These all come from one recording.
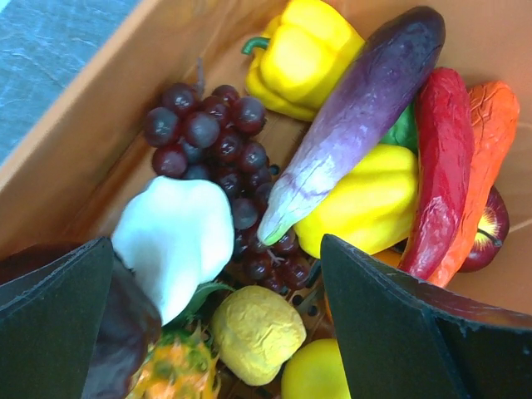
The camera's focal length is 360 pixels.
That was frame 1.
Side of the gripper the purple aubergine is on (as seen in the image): right
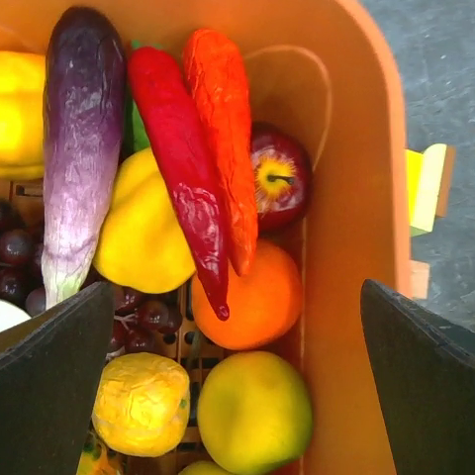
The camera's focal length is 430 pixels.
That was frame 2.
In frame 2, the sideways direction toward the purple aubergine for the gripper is left.
